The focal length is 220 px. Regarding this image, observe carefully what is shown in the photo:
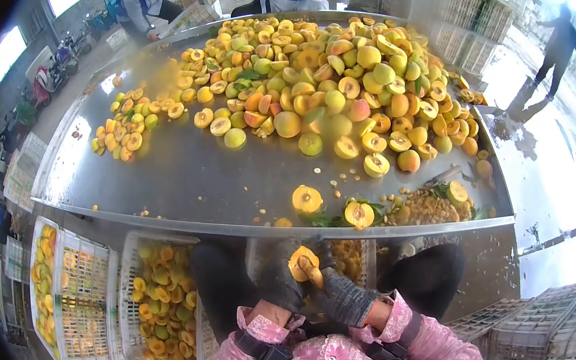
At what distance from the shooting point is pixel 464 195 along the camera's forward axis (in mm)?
401

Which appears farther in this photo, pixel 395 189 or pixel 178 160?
pixel 178 160

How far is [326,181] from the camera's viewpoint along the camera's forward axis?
1.657 ft

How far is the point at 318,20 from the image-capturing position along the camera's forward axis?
93.4 centimetres

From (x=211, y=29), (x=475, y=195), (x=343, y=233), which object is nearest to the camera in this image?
(x=343, y=233)

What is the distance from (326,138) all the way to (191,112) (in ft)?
1.575

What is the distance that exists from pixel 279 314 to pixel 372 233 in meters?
0.227

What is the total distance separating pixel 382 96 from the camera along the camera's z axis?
0.510m

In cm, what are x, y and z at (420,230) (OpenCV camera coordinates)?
(27.0, 10.3, 38.6)

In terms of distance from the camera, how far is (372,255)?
544mm

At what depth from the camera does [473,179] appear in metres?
0.469

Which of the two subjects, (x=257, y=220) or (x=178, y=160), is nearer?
(x=257, y=220)

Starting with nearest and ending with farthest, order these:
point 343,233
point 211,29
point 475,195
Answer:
point 343,233, point 475,195, point 211,29

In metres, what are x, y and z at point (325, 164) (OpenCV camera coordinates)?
(0.090, -0.038, 0.533)

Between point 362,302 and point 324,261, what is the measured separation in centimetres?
9.8

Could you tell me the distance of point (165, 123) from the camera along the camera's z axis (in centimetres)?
69.6

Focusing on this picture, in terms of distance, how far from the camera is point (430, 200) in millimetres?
421

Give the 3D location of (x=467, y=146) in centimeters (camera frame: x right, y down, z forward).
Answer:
(53.5, -10.7, 49.6)

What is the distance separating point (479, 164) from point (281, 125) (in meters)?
0.593

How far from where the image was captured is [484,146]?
497mm

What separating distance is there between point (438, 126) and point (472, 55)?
36.91 inches

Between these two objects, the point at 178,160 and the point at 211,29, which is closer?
the point at 178,160

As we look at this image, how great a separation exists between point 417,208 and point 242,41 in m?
0.813
